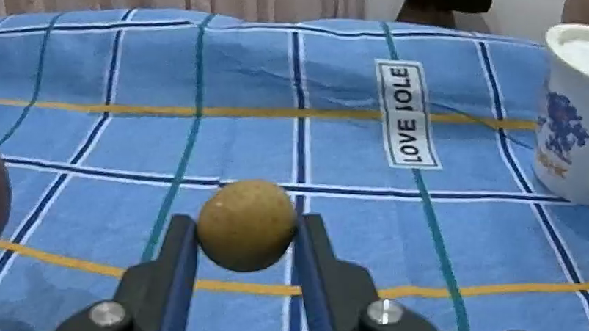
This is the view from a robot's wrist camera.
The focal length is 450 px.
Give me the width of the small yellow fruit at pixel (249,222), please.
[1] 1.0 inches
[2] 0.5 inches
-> 1
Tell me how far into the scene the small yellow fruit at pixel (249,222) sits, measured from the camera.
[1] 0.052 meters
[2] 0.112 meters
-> 2
